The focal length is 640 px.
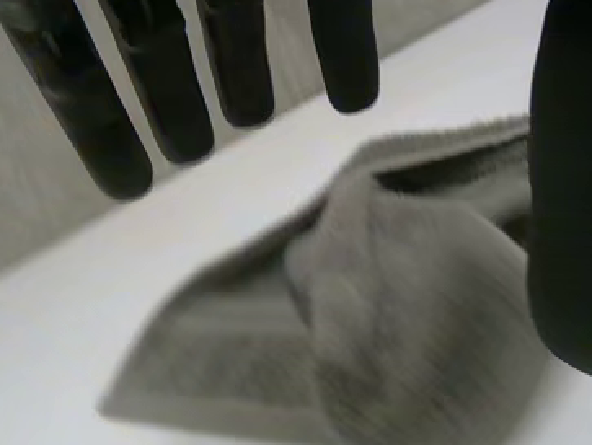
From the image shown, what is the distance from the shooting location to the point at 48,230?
715 millimetres

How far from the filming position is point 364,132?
2.210ft

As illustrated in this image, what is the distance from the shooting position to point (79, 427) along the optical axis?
1.443ft

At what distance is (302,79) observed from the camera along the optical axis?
764 mm

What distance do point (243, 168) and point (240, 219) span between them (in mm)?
91

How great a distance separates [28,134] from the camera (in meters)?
0.679

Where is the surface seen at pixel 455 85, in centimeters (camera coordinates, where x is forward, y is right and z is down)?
(69.2, 17.3, -14.7)

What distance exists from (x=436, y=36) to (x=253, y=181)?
30.6cm

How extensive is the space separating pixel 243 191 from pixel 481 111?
0.251 m

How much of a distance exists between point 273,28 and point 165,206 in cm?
23.3

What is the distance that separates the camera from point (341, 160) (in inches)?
25.51

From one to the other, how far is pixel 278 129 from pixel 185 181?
0.121 metres

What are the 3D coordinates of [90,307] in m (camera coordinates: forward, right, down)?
(0.578, -0.182, 0.076)

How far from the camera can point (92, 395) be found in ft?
1.531

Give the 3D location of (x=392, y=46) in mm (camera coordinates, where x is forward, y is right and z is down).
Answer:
(791, 118, -214)

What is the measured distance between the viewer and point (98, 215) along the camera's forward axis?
0.728m

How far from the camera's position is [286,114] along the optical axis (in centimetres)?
76.6

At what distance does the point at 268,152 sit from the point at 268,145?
1.3 cm
